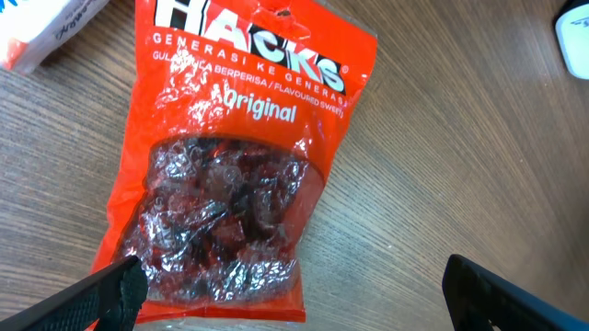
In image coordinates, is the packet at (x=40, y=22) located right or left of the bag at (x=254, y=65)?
Left.
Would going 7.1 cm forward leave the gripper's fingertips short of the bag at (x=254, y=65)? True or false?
False.
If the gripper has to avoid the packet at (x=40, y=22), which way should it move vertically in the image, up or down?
Down.
